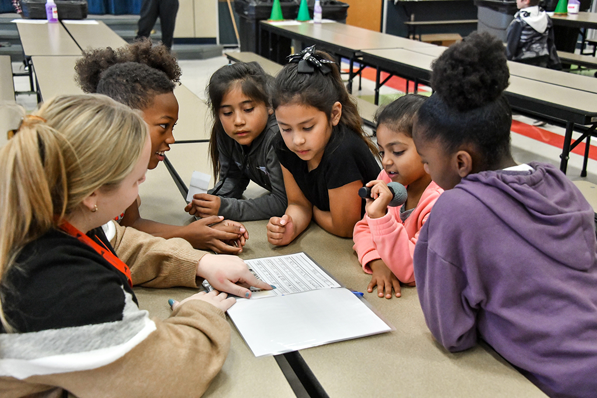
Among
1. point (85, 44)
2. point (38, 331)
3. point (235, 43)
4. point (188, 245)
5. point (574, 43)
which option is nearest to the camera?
point (38, 331)

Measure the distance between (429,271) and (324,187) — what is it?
2.10ft

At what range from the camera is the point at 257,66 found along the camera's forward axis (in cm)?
185

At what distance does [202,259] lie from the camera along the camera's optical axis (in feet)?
3.92

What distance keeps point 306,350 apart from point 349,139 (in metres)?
0.72

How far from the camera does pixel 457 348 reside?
0.96 m

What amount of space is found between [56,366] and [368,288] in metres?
0.69

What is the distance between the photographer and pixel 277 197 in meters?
1.69

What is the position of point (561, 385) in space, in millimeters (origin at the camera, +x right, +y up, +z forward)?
(447, -317, 869)

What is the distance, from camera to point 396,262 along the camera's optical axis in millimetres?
1183

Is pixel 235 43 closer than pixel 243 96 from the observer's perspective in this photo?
No

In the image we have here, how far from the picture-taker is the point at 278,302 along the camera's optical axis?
111cm

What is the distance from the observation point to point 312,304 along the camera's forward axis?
1098 mm

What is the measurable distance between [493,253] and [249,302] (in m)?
0.52

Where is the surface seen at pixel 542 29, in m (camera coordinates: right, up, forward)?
(2.23, 1.55, 4.66)

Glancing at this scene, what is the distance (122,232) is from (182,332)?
49 centimetres

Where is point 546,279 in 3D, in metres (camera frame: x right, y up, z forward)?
(0.43, -0.14, 0.88)

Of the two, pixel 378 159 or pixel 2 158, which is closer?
pixel 2 158

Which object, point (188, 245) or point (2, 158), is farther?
point (188, 245)

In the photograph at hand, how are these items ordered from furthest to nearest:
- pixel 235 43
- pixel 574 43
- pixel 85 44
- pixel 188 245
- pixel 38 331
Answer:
pixel 235 43
pixel 574 43
pixel 85 44
pixel 188 245
pixel 38 331

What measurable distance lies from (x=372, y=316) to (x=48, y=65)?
2971mm

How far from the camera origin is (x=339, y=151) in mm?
1468

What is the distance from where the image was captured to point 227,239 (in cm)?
141
